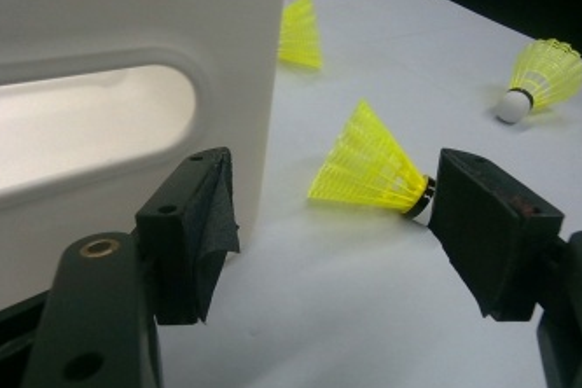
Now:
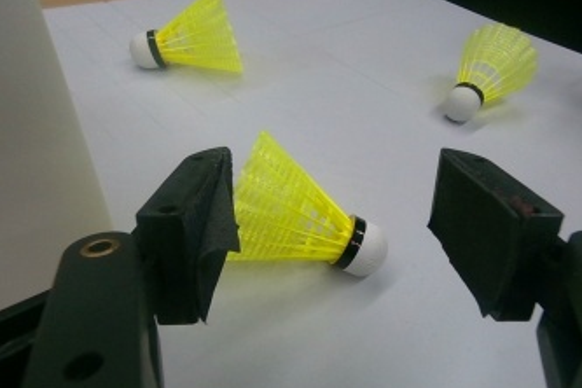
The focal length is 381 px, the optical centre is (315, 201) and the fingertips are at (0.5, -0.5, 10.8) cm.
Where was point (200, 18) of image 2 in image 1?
[294, 18]
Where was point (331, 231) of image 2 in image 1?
[403, 189]
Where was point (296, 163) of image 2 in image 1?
[385, 130]
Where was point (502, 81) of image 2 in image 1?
[551, 89]
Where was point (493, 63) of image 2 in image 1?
[544, 73]
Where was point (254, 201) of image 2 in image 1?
[342, 163]
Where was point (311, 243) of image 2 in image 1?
[387, 197]
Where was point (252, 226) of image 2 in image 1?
[338, 181]
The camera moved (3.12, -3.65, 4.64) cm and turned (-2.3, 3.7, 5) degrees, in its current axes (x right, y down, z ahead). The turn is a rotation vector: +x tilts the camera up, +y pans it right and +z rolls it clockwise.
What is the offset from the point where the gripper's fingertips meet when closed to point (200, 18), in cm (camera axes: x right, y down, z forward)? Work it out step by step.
In image 1: (294, 18)
Lens distortion: small
Without the rotation = (294, 18) rotated by (2.3, -3.7, -5) degrees = (252, 1)
Shift in x = 252 - 200 = 52 px
Pixels from centre = 252 - 315 = -63 px
Depth = (focal length * move right - pixels from centre * move ahead) / shift = (381 * 3.12 - (-63) * 4.64) / 52 = (1188.72 - (-292.32)) / 52 = 1481.04 / 52 = 28.5 cm
Right of the camera = (x - centre x) * depth / focal length = (200 - 315) * 28.5 / 381 = -8.6 cm
Down from the camera = (y - centre y) * depth / focal length = (18 - 201) * 28.5 / 381 = -13.7 cm
Offset = (right, down, depth) - fingertips = (-8.6, -13.7, 28.5) - (0.5, -0.5, 10.8) = (-9.1, -13.2, 17.7) cm
Between the fingers? no
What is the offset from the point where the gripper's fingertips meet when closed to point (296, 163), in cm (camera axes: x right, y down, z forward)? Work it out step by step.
In image 1: (385, 130)
Lens distortion: small
Without the rotation = (385, 130) rotated by (2.3, -3.7, -5) degrees = (353, 110)
Shift in x = 353 - 296 = 57 px
Pixels from centre = 353 - 315 = 38 px
Depth = (focal length * move right - pixels from centre * move ahead) / shift = (381 * 3.12 - 38 * 4.64) / 57 = (1188.72 - 176.32) / 57 = 1012.4 / 57 = 17.8 cm
Right of the camera = (x - centre x) * depth / focal length = (296 - 315) * 17.8 / 381 = -0.9 cm
Down from the camera = (y - centre y) * depth / focal length = (163 - 201) * 17.8 / 381 = -1.8 cm
Offset = (right, down, depth) - fingertips = (-0.9, -1.8, 17.8) - (0.5, -0.5, 10.8) = (-1.4, -1.3, 7.0) cm
Between the fingers? no
